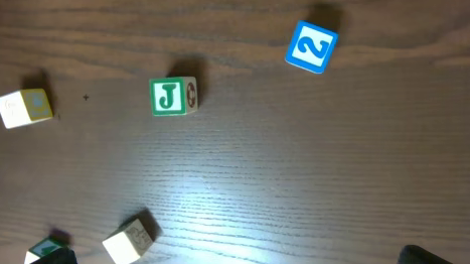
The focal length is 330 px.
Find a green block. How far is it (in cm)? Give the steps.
Position in the image: (173, 91)
Edges: (151, 97), (196, 95)
Span in pixels = √((196 - 151)² + (97 - 95)²) = 45 px
True span ≈ 3.8 cm
Depth = focal length × true span / span in pixels = 330 × 3.8 / 45 = 27.9 cm
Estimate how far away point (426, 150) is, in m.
0.257
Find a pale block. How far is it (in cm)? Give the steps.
Position in the image: (129, 242)
Edges: (119, 230), (138, 258)
Span in pixels = √((138 - 119)² + (258 - 230)²) = 34 px
True span ≈ 3.2 cm
Depth = focal length × true span / span in pixels = 330 × 3.2 / 34 = 31.1 cm
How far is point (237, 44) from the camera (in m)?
0.270
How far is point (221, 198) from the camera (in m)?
0.305
